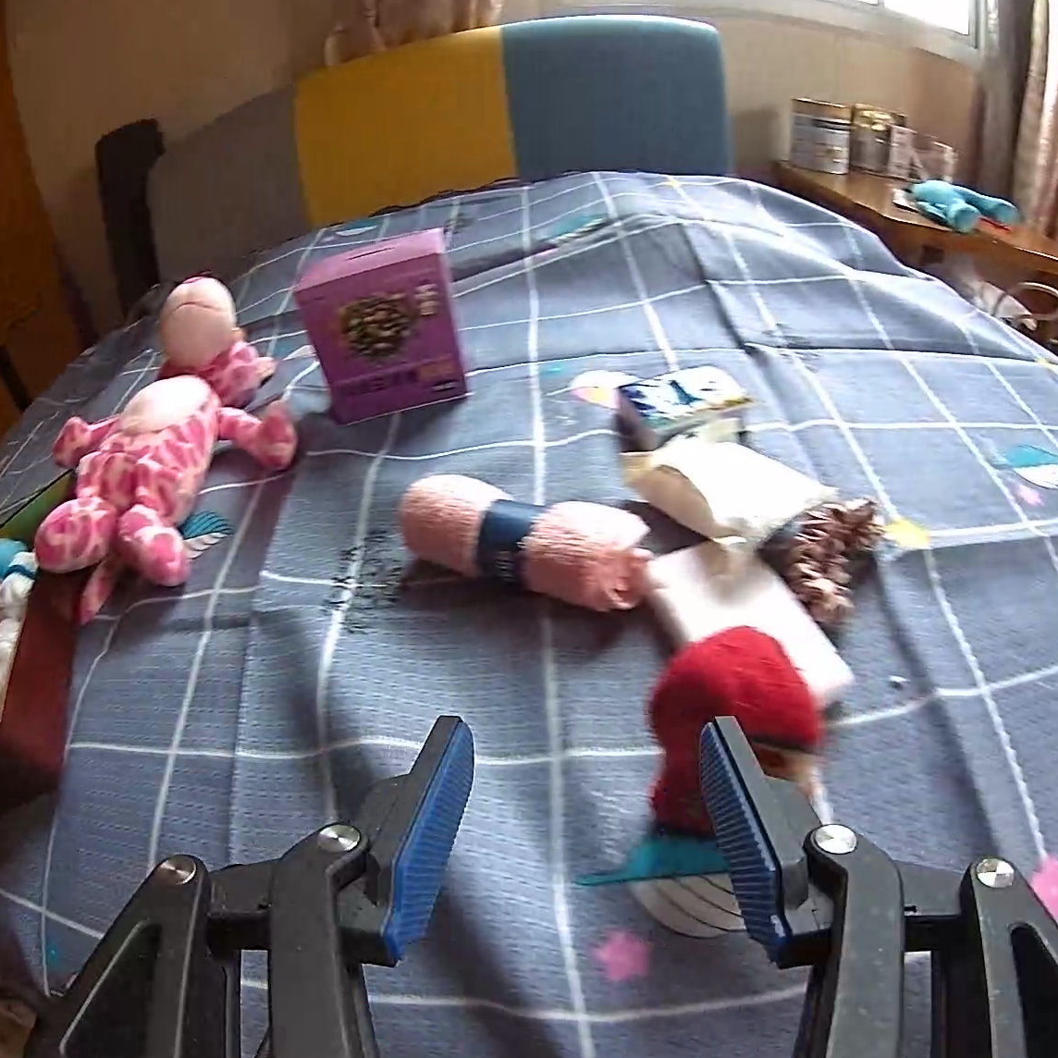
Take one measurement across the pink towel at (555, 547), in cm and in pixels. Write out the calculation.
True size ~ 12.5 cm
Edges: (400, 511), (646, 568)
Size in pixels = sqrt((646 - 400)**2 + (568 - 511)**2) = 253 px
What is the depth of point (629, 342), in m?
0.430
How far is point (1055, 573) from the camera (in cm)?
25.5
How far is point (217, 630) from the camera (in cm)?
27.0
